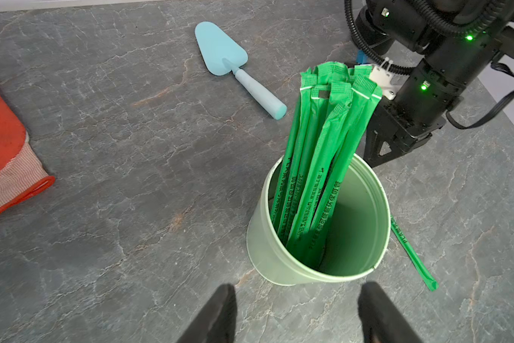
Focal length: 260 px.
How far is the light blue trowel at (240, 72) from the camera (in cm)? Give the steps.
True size ≈ 19.5 cm
Endpoints: (194, 32), (285, 111)
Size in the image = sqrt((285 - 194)^2 + (111 - 32)^2) = 121 px
Depth = focal length * true size / size in the image = 260 * 19.5 / 121 = 41.9 cm
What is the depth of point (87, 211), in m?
0.293
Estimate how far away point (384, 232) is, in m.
0.207
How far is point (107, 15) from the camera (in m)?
0.410
